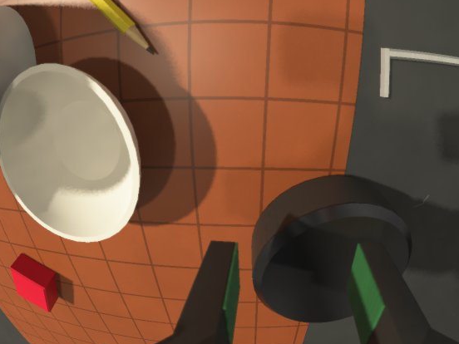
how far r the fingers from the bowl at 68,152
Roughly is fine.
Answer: 13 cm
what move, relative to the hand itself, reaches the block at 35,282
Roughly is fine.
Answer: Left by 19 cm; down by 7 cm; forward by 3 cm
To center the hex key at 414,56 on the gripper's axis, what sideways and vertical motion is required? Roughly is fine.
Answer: Right by 6 cm; up by 7 cm
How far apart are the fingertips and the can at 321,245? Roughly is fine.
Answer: 3 cm
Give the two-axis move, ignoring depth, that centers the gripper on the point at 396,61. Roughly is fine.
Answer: Right by 5 cm; up by 7 cm
